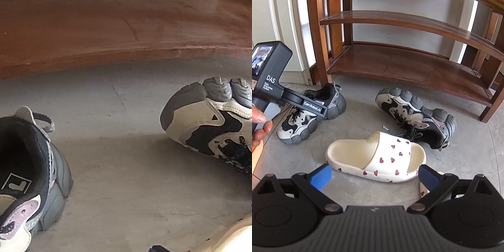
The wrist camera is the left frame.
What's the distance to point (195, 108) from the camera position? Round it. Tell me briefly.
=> Around 28 cm.
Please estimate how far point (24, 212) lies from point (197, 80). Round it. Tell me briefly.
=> roughly 32 cm
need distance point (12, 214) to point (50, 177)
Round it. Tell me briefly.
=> Roughly 6 cm in a straight line.
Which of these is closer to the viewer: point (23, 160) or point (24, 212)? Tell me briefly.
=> point (24, 212)
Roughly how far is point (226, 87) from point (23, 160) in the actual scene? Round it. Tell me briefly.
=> Estimated: 20 cm.
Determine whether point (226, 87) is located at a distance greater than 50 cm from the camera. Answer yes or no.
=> No
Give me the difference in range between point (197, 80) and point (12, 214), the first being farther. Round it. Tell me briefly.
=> Just about 25 cm.
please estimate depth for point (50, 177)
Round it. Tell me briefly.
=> It's 24 cm away.
